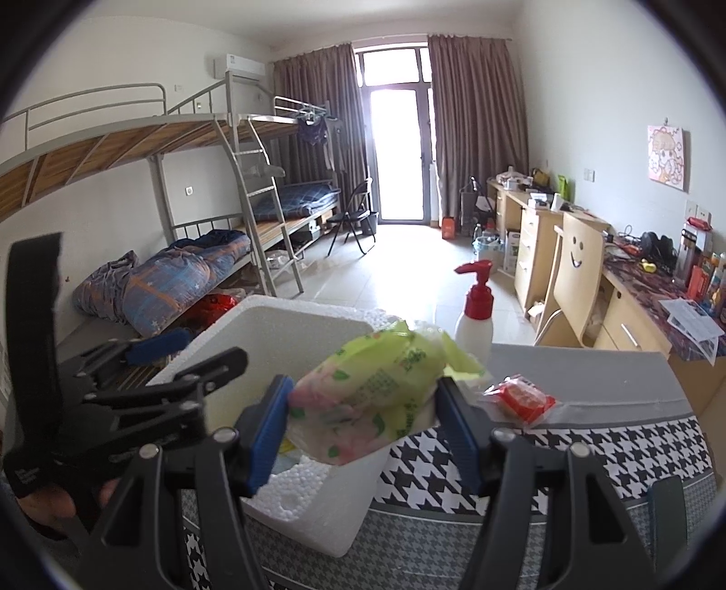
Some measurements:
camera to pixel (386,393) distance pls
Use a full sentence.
Looking through the camera, pixel (386,393) is about 10.5 centimetres away.

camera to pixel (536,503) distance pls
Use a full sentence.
Looking through the camera, pixel (536,503) is about 19.5 centimetres away.

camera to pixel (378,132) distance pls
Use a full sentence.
Looking through the camera, pixel (378,132) is about 316.9 centimetres away.

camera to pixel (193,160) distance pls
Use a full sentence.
Looking through the camera, pixel (193,160) is about 213.1 centimetres away.

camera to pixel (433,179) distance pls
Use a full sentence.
Looking through the camera, pixel (433,179) is about 333.8 centimetres away.

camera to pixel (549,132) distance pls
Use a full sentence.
Looking through the camera, pixel (549,132) is about 188.7 centimetres away.

